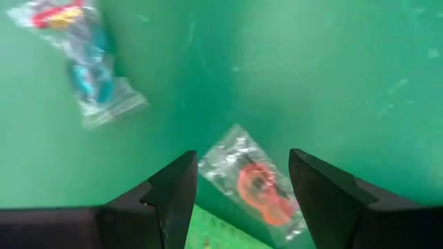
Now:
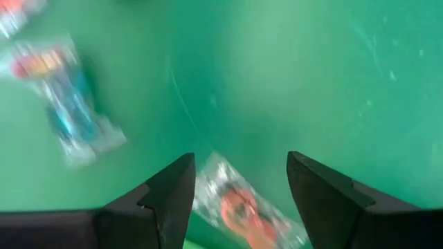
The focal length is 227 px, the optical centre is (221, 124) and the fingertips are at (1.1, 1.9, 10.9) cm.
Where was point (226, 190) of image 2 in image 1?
[244, 162]
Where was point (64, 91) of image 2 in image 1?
[83, 46]
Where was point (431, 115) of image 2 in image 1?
out of view
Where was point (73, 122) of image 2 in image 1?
[91, 80]
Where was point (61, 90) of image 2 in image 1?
[79, 45]
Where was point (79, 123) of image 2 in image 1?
[98, 82]
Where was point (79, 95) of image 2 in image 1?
[98, 53]
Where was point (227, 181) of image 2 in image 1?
[246, 153]
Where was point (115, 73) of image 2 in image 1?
[136, 33]
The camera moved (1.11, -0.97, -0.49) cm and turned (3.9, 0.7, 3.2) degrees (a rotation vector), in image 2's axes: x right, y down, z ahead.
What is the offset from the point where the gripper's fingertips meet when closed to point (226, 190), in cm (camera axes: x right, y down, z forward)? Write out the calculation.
In image 1: (244, 162)
Lens distortion: small
Without the rotation = (244, 162) rotated by (-3.9, -0.7, -3.2) degrees = (244, 177)
Parallax in x = 244 − 226 = 18 px
Pixels from centre = 244 − 221 = 23 px
Depth = (focal length × move right − pixels from centre × move ahead) ÷ parallax = (227 × 1.11 − 23 × (-0.49)) ÷ 18 = (251.97 − (-11.27)) ÷ 18 = 263.24 ÷ 18 = 14.6 cm
Right of the camera = (x − centre x) × depth ÷ focal length = (226 − 221) × 14.6 ÷ 227 = 0.3 cm
Down from the camera = (y − centre y) × depth ÷ focal length = (190 − 124) × 14.6 ÷ 227 = 4.2 cm
From the fingertips = (right, down, depth) − fingertips = (0.3, 4.2, 14.6) − (1.1, 1.9, 10.9) = (-0.8, 2.3, 3.7) cm
If I closed now, would that point be between the fingertips? no
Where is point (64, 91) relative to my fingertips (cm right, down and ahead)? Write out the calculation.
In image 1: (83, 46)
Lens distortion: small
Without the rotation = (83, 46) rotated by (-3.9, -0.7, -3.2) degrees = (78, 70)
Parallax in y = 70 − 91 = -21 px
Pixels from centre = 70 − 124 = -54 px
Depth = (focal length × move down − pixels from centre × move ahead) ÷ parallax = (227 × (-0.97) − (-54) × (-0.49)) ÷ (-21) = (-220.19 − 26.46) ÷ (-21) = -246.65 ÷ (-21) = 11.7 cm
Right of the camera = (x − centre x) × depth ÷ focal length = (64 − 221) × 11.7 ÷ 227 = -8.1 cm
Down from the camera = (y − centre y) × depth ÷ focal length = (91 − 124) × 11.7 ÷ 227 = -1.7 cm
From the fingertips = (right, down, depth) − fingertips = (-8.1, -1.7, 11.7) − (1.1, 1.9, 10.9) = (-9.2, -3.6, 0.8) cm
If I closed now, would that point be between the fingertips? no
